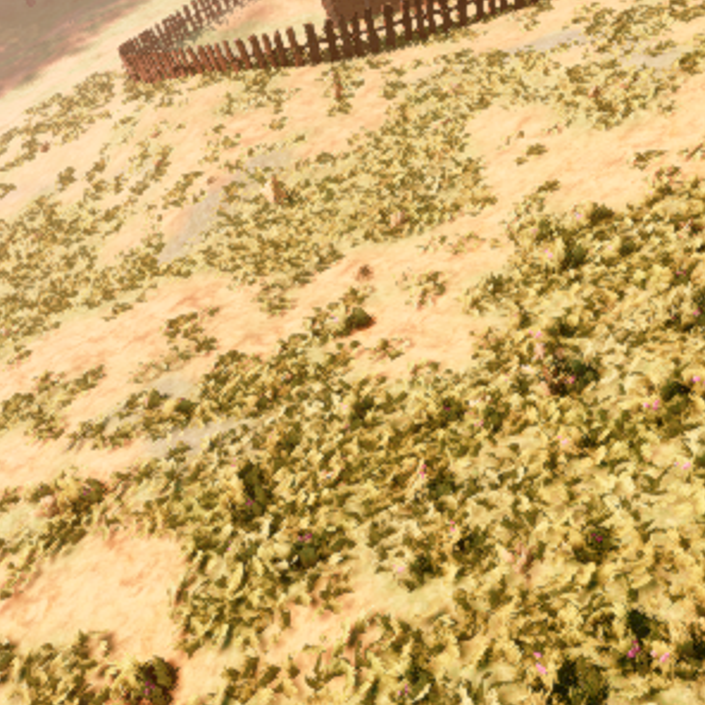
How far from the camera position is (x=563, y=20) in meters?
22.7

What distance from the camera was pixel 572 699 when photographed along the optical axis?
6073 mm

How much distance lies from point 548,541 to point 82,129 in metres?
24.7

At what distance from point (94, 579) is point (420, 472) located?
5064 mm

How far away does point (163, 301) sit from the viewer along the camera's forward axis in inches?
725

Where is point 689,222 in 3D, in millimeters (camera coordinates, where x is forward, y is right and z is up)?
(12317, 5428, 2089)

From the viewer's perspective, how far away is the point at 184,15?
44442mm

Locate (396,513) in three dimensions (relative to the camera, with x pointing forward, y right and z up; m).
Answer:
(9.47, 0.55, -2.00)

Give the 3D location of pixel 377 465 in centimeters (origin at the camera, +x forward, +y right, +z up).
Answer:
(1037, 34, -154)

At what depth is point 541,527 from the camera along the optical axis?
813 cm

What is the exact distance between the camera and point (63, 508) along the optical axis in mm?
12337

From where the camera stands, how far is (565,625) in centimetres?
695

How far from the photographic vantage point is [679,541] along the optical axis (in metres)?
7.17

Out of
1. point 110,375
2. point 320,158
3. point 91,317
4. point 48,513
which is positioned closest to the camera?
point 48,513

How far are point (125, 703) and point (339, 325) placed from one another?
7.74 meters

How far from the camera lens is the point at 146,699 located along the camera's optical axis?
883cm

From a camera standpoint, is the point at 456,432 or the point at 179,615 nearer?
the point at 179,615

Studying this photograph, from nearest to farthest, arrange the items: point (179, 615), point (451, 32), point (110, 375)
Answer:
point (179, 615), point (110, 375), point (451, 32)

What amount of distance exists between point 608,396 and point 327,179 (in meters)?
12.4

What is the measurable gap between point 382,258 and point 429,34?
39.2ft

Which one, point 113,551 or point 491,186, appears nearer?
point 113,551

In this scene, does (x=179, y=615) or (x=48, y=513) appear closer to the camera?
(x=179, y=615)

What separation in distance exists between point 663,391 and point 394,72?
17.3 m
